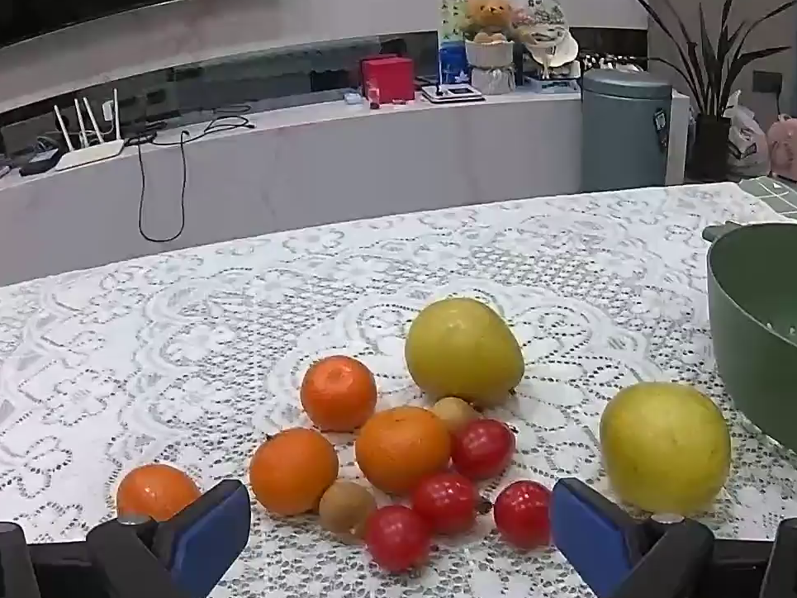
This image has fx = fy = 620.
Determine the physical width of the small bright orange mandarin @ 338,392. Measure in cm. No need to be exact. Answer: Approximately 4 cm.
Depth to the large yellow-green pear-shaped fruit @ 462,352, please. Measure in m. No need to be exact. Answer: Approximately 0.34 m.
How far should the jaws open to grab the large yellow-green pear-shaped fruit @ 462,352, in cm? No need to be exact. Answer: Approximately 7 cm.
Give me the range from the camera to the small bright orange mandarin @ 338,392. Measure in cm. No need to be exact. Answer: Approximately 34 cm.
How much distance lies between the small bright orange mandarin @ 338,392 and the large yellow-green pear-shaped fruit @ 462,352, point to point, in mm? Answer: Approximately 72 mm.
